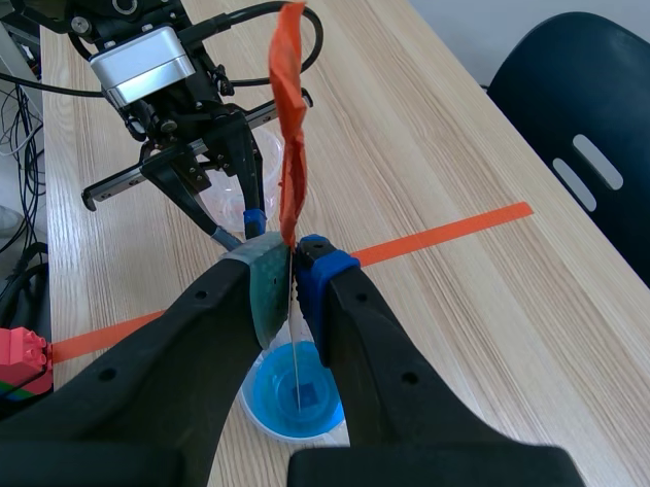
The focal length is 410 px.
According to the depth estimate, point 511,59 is sixty-six centimetres from the camera.
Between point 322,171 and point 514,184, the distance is twenty-four centimetres.
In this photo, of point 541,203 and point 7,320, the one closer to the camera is point 541,203.
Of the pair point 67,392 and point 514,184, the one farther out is point 514,184.
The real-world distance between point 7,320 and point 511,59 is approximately eighty-nine centimetres.
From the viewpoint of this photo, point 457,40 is one hundred four centimetres away.
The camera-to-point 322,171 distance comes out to fifty-one centimetres.
